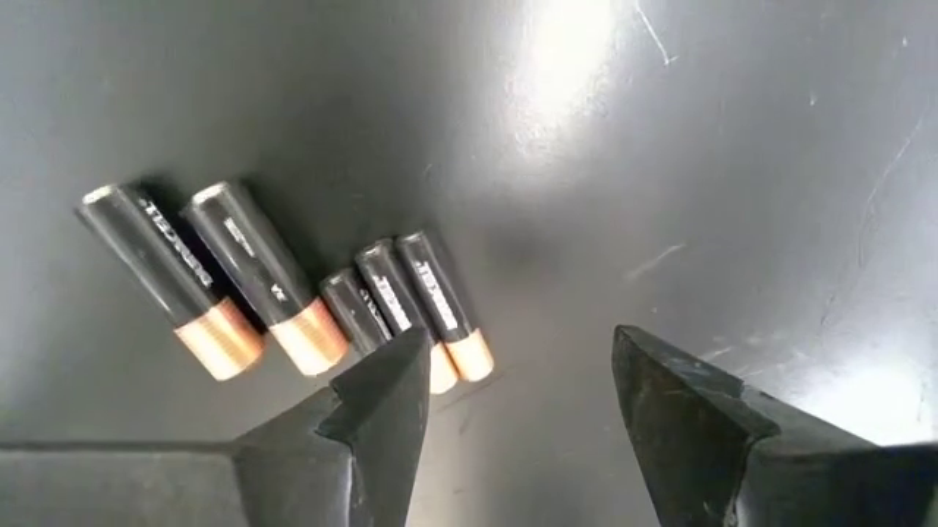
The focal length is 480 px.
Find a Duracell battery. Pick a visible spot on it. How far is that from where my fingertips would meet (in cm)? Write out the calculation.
Where the fingertips would meet: pixel (521, 348), depth: about 10.9 cm
Duracell battery: pixel (119, 211), depth: about 10.3 cm
Ahead = object depth - fingertip depth = 10.3 - 10.9 = -0.6 cm
Right of the fingertips: about -8.8 cm
Down from the fingertips: about -3.1 cm
Straight-line distance = sqrt(ahead^2 + right^2 + down^2) = sqrt((-0.6)^2 + (-8.8)^2 + (-3.1)^2) = 9.3 cm
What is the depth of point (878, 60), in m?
0.13
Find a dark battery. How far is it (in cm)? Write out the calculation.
Location: (425, 261)
Opposite edges: (429, 313), (462, 297)
Apparent size = sqrt((462 - 429)^2 + (313 - 297)^2) = 37 px
True size: about 1.0 cm
Distance from the camera = focal length * true size / apparent size = 480 * 1.0 / 37 = 13.0 cm
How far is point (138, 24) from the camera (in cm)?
10.2
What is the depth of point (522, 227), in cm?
13.0
